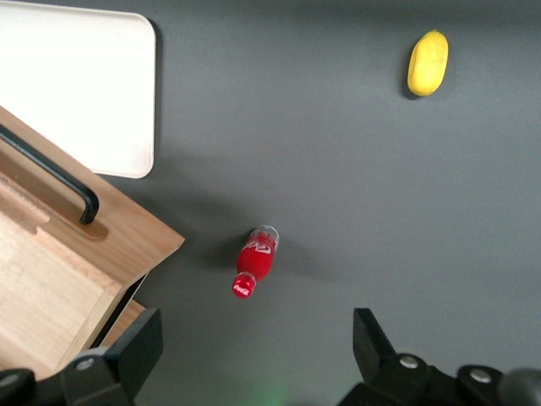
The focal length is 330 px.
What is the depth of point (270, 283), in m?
0.622
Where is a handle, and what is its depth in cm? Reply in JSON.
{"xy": [23, 147], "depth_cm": 31.1}
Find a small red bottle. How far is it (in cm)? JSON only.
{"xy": [256, 257], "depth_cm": 47.3}
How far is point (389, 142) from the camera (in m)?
0.534
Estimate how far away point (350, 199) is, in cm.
56.4
